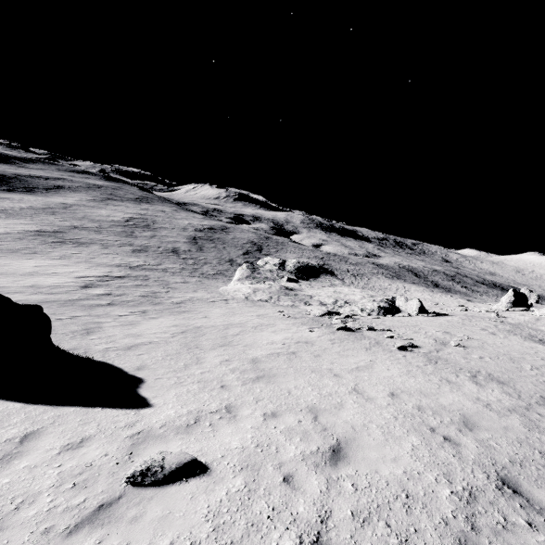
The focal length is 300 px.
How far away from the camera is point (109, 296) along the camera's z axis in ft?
76.3

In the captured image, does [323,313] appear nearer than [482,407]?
No

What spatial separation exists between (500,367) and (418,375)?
4.93m

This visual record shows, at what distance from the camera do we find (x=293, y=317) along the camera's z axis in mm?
23581

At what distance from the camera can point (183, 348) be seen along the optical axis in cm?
1248

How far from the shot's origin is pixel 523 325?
25.0m

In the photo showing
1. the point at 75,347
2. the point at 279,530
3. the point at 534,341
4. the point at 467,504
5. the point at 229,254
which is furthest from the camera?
the point at 229,254

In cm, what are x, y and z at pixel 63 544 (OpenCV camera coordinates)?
(-265, 346, 376)

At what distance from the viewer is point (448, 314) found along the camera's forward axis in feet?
107

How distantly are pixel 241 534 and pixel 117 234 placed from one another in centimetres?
7006

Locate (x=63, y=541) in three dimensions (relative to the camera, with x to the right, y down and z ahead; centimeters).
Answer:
(-268, 346, 379)

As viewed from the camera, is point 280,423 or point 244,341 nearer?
point 280,423

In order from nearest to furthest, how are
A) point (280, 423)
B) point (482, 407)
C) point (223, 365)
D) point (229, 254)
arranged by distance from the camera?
point (280, 423)
point (482, 407)
point (223, 365)
point (229, 254)

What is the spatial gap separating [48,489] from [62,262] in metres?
38.7

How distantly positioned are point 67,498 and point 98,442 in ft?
4.80

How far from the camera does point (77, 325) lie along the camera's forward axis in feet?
48.2

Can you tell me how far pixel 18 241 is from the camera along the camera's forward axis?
45743 millimetres

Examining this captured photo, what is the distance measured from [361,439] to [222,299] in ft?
78.3

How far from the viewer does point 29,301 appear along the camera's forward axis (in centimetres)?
1850

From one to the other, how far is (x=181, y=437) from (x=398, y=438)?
4.78 metres

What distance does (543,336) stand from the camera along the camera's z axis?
2118cm

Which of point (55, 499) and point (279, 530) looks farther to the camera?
point (55, 499)

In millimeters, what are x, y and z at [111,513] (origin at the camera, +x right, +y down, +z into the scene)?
(-2314, 3471, 4260)
